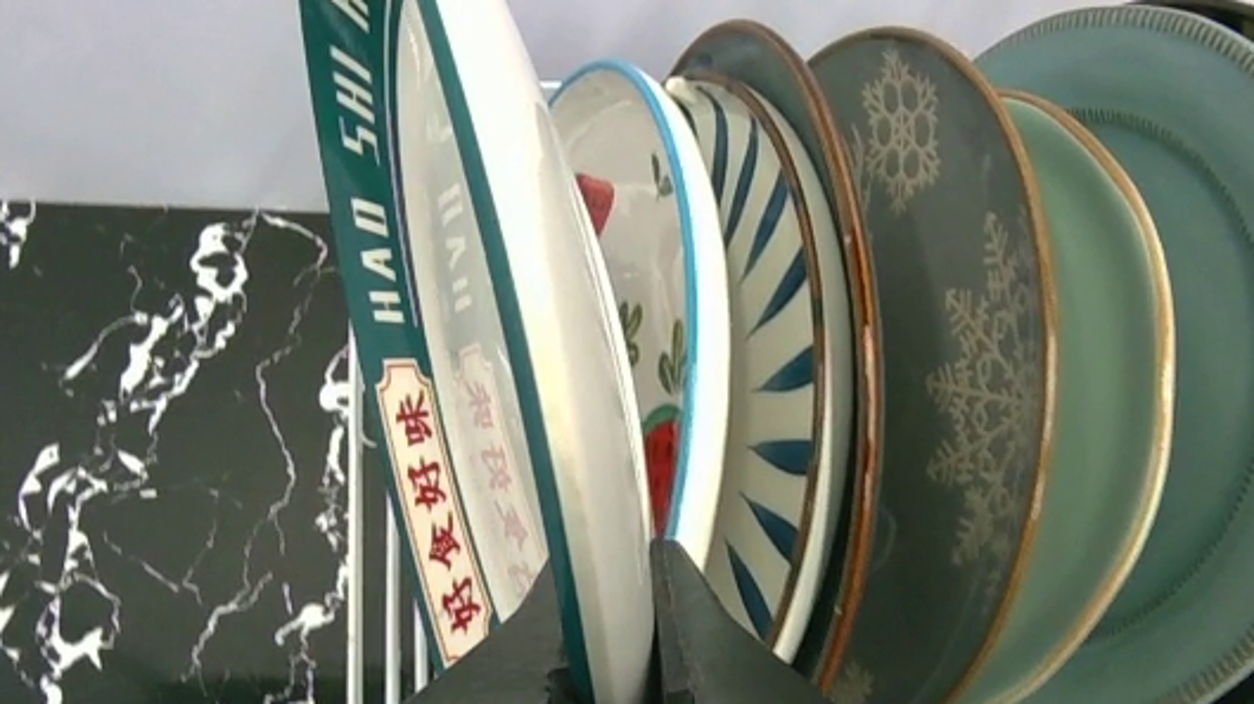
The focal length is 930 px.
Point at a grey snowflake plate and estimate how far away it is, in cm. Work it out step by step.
Position in the image: (947, 188)
Edge pixels: (928, 37), (950, 698)
Apparent size = sqrt((950 - 928)**2 + (698 - 37)**2) = 661 px
Real size ~ 16.2 cm
Depth = focal length * real size / apparent size = 930 * 16.2 / 661 = 22.8 cm
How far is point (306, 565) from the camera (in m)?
0.36
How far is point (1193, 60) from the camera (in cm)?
23.5
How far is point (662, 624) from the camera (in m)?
0.11
